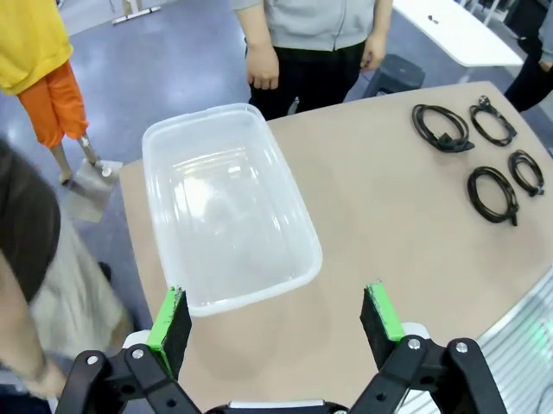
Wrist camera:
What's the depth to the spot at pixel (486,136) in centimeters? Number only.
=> 71.5
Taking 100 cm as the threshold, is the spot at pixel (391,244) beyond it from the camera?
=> No.
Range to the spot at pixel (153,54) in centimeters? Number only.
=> 210.5
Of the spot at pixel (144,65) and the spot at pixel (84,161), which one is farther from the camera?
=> spot at pixel (144,65)
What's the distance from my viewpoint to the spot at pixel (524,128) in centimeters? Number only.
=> 77.6
